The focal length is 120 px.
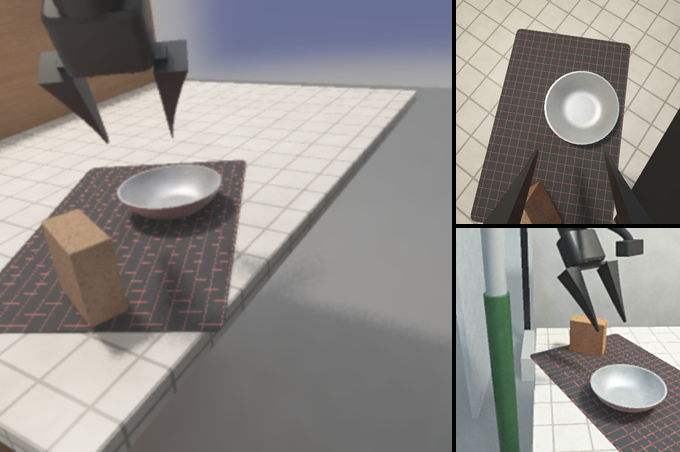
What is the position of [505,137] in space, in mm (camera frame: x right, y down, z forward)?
(-124, 50, 245)

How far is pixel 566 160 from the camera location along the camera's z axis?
23.3 cm

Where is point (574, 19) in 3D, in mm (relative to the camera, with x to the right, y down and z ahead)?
(15, -211, 278)

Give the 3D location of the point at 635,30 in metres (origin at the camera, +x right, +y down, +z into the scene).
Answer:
(0.152, -0.184, 0.267)

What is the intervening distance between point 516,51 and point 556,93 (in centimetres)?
13.8

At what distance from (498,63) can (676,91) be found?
0.38m

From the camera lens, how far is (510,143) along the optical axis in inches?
9.55

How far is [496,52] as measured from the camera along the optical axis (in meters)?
0.27

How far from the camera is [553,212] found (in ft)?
0.69

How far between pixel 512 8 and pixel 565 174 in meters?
0.39

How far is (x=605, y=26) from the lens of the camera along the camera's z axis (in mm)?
272

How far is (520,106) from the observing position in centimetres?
25.2

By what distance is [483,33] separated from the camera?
282 mm

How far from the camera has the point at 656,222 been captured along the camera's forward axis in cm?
48.4

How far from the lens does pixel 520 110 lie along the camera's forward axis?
9.88 inches
